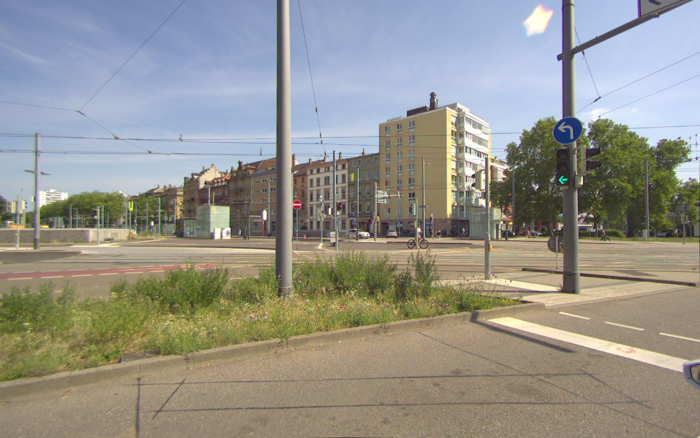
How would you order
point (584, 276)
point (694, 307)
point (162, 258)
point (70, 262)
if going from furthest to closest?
point (162, 258) > point (70, 262) > point (584, 276) > point (694, 307)

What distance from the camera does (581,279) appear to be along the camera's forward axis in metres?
9.89

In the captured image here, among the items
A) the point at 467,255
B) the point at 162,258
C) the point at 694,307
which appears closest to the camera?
the point at 694,307

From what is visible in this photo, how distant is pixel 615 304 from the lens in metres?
6.85

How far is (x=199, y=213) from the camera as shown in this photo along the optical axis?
4773 cm

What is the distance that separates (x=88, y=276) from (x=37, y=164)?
18744 millimetres

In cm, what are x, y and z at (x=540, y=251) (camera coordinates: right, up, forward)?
(1112, -167, 2120)

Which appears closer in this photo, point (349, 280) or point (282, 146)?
point (282, 146)

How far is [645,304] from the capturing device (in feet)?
22.4

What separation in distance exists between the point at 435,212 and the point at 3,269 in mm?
61063

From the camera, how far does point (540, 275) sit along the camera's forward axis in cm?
1068

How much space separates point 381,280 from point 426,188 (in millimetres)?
62148

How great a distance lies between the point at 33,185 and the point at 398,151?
59086 millimetres

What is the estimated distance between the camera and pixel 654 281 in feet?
31.0

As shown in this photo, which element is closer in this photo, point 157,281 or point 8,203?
point 157,281

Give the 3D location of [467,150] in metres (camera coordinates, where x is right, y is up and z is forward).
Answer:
(22.54, 13.30, 70.31)

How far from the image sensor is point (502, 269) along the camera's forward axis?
40.4 feet

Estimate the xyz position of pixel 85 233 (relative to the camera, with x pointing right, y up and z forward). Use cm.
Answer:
(-2624, -106, 3528)

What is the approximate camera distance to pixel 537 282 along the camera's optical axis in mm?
9240

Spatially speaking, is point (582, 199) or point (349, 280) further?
point (582, 199)

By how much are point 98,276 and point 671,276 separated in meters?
16.1

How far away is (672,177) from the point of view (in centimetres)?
6289

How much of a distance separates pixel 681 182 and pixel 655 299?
244 feet
